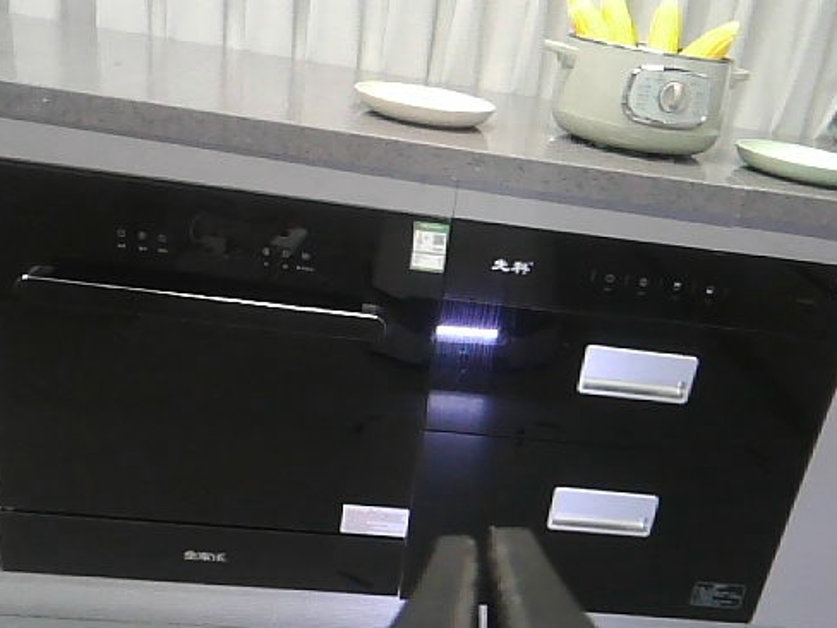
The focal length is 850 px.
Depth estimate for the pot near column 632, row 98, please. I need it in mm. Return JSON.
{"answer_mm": 1116}
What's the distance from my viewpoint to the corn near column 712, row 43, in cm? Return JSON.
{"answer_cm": 120.7}
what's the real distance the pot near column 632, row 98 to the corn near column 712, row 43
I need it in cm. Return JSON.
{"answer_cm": 19.0}
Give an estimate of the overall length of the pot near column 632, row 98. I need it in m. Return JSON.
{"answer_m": 0.229}
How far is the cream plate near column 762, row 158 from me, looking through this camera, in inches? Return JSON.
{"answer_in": 46.1}
